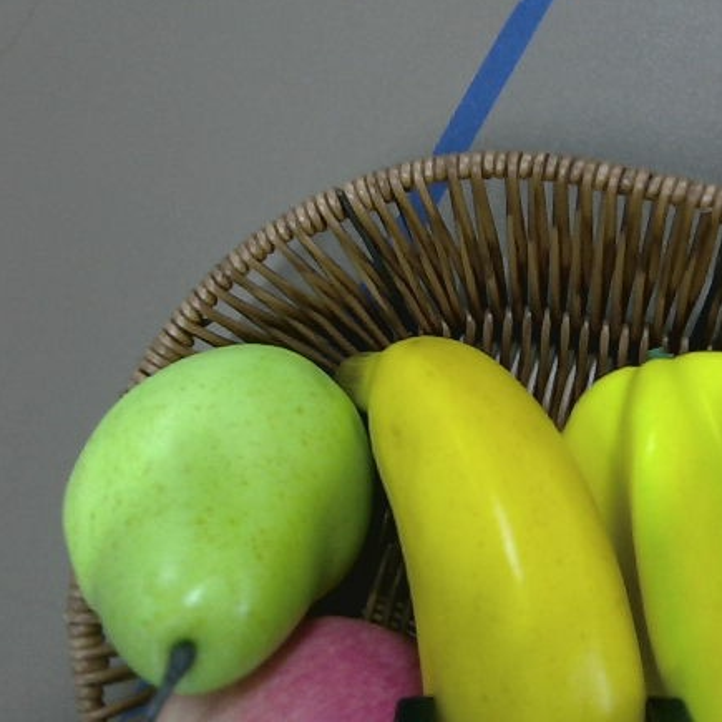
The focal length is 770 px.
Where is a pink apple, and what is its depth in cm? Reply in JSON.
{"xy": [342, 671], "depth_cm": 15.4}
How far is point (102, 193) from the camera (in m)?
0.270
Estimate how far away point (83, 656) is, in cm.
20.2
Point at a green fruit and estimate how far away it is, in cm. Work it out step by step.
Position in the image: (216, 502)
Edges: (103, 625), (331, 380)
Apparent size = sqrt((331 - 103)^2 + (625 - 380)^2) = 335 px
Physical size ≈ 7.2 cm
Depth = focal length * physical size / apparent size = 770 * 7.2 / 335 = 16.5 cm
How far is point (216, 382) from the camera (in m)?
0.177
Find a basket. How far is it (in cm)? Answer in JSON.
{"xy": [563, 264], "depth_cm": 21.5}
